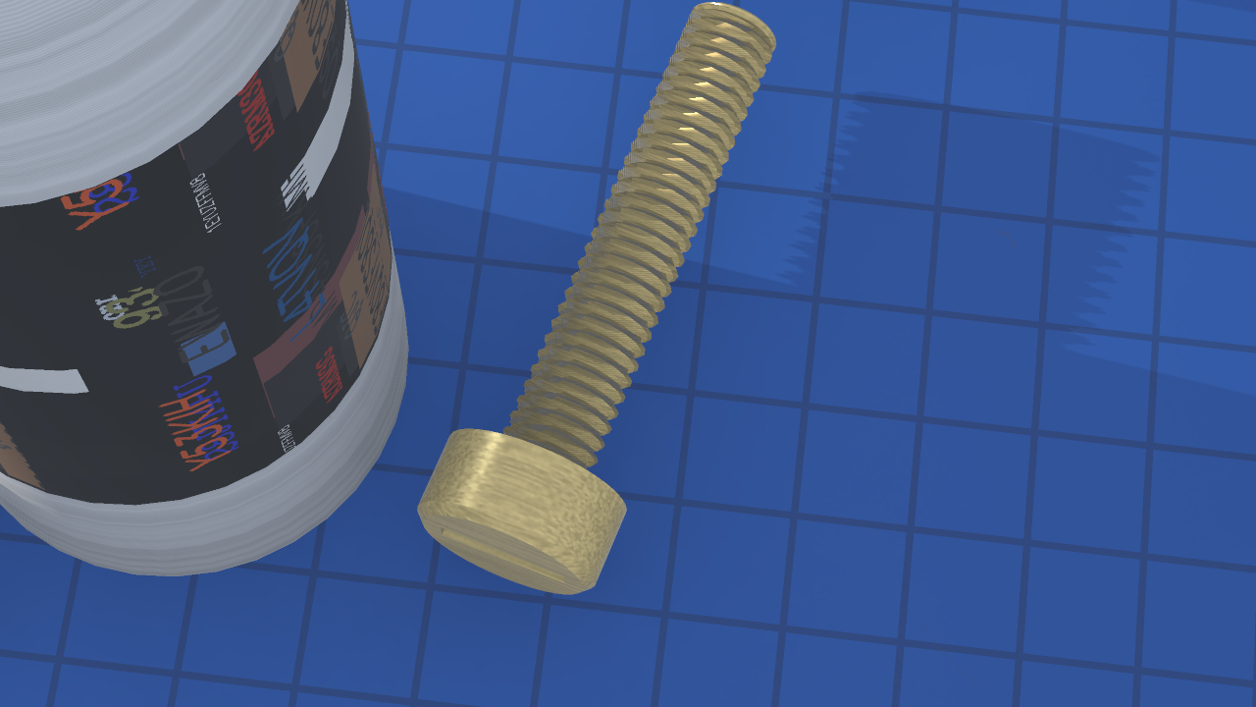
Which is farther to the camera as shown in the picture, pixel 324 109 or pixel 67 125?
pixel 324 109

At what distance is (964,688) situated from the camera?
1.403 feet

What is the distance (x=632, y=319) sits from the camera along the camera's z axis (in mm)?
426

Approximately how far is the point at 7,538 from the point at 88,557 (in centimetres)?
1.6

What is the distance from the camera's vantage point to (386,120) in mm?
461

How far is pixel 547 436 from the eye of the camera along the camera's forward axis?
41.8 centimetres

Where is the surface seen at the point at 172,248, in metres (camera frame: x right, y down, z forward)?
(-0.054, -0.012, 0.316)

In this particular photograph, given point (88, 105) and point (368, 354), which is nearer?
point (88, 105)

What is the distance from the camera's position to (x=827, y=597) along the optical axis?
17.03 inches

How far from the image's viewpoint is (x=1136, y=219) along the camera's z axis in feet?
1.496

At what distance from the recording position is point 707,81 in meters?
0.440

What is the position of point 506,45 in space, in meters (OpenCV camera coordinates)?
(-0.021, -0.053, 0.466)

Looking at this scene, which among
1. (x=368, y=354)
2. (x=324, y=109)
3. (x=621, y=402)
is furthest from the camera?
(x=621, y=402)

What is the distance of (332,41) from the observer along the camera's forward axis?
1.058 feet

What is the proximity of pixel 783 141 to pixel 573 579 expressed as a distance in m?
0.092

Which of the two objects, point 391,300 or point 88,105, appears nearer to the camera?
point 88,105

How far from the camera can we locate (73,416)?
1.172 ft

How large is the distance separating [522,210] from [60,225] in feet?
0.536

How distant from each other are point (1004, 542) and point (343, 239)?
13.3 cm

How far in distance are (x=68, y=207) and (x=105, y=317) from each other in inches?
1.29

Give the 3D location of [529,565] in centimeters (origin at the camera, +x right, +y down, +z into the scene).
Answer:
(-1.5, 3.3, 42.0)

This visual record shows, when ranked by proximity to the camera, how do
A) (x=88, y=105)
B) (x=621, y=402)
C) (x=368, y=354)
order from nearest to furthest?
(x=88, y=105)
(x=368, y=354)
(x=621, y=402)

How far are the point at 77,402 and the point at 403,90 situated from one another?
0.127 metres
